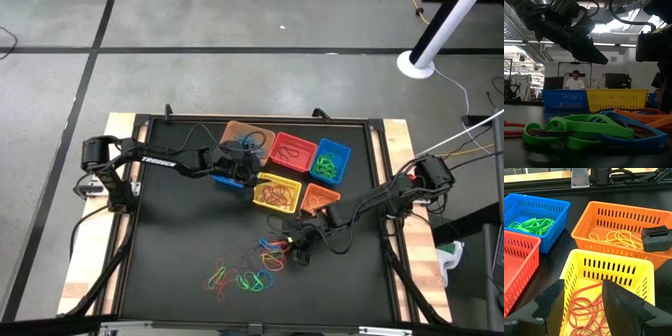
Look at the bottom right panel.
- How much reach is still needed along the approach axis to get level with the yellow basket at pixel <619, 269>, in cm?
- Around 12.3 cm forward.
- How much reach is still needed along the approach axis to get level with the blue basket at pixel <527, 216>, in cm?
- Around 30.9 cm forward.
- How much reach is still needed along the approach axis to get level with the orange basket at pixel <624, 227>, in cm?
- Around 23.3 cm forward.
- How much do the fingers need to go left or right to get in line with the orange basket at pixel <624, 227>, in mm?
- It comes to 98 mm right.
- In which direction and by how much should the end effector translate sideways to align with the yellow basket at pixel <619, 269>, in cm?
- Just about 6.1 cm right.
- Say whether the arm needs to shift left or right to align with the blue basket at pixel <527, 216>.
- My answer: left.
